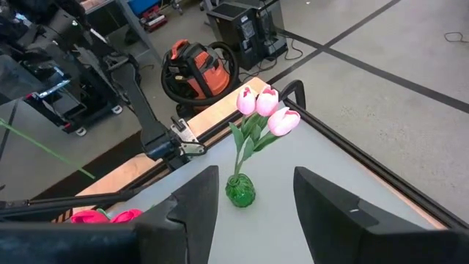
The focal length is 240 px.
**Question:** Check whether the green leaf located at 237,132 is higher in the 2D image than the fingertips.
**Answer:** yes

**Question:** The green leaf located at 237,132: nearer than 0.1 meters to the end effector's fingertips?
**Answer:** no

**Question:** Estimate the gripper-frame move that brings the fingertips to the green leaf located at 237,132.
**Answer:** left: 0.009 meters, down: 0.083 meters and forward: 0.277 meters

